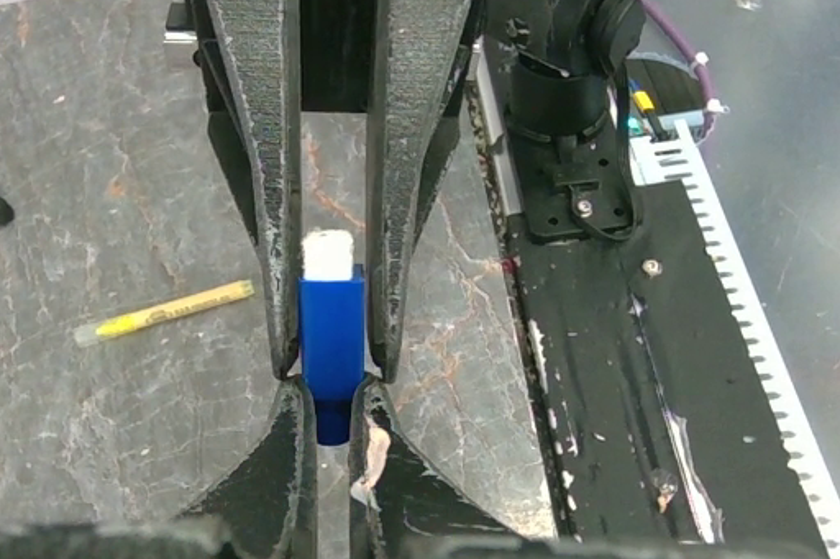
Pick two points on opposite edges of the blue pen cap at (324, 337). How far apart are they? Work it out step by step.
Real size ≈ 1.2 cm
Edge pixels: (301, 338), (365, 336)
Apparent size = √((365 - 301)² + (338 - 336)²) = 64 px
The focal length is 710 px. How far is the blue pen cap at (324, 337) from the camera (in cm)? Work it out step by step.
Distance from the camera = focal length × real size / apparent size = 710 × 1.2 / 64 = 13.3 cm
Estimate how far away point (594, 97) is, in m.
0.43
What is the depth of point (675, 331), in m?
0.40
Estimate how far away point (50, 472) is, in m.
0.42
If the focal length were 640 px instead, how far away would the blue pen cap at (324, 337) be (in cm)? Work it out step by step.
Distance from the camera = focal length × real size / apparent size = 640 × 1.2 / 64 = 12.0 cm
